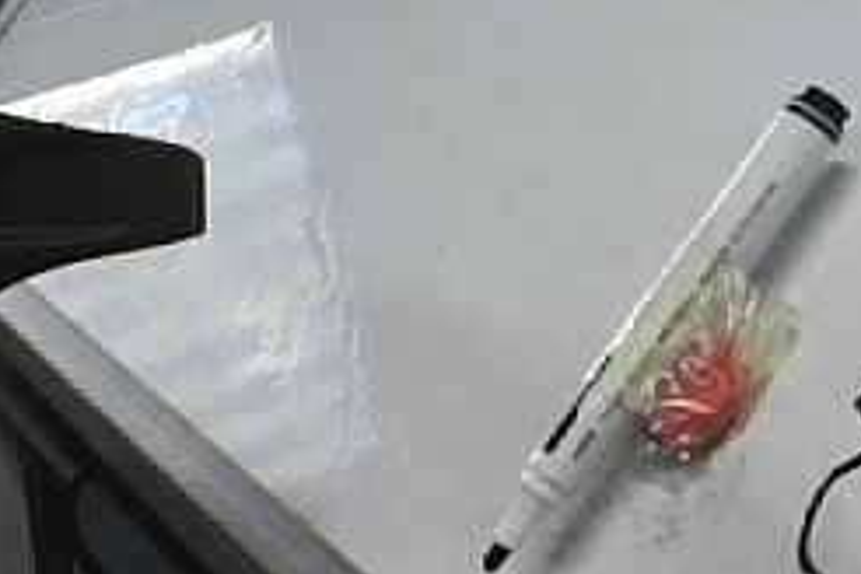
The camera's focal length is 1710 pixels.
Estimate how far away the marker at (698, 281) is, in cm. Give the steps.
Real size: about 14.5 cm
Edges: (490, 568), (832, 98)
Size in pixels = sqrt((832 - 490)^2 + (568 - 98)^2) = 581 px
Distance from the camera = focal length * real size / size in pixels = 1710 * 14.5 / 581 = 42.7 cm
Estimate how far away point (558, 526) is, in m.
0.430
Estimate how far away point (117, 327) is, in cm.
67.3
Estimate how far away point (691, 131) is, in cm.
46.7
